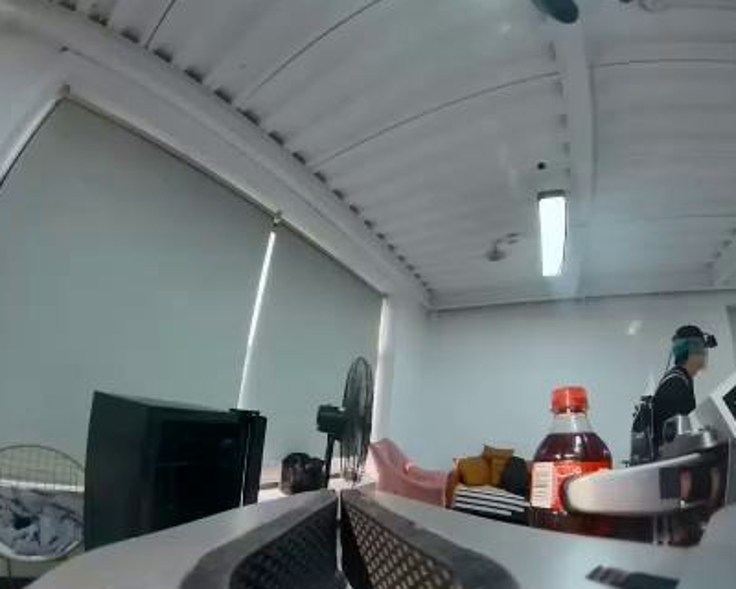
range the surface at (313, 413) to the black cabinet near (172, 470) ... 1.79 meters
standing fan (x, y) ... (348, 415)
